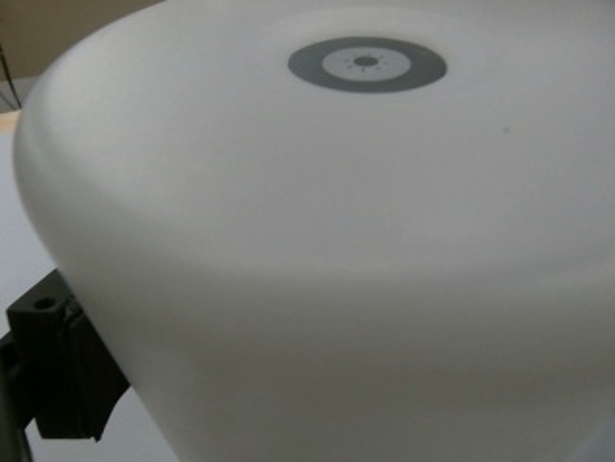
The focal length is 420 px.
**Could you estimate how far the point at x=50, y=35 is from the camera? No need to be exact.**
1.31 m

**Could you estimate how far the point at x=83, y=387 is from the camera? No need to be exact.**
0.07 m

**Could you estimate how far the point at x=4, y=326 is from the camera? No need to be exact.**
0.20 m

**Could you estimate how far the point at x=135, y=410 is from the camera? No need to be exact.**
0.17 m

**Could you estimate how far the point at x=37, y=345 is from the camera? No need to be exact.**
0.07 m

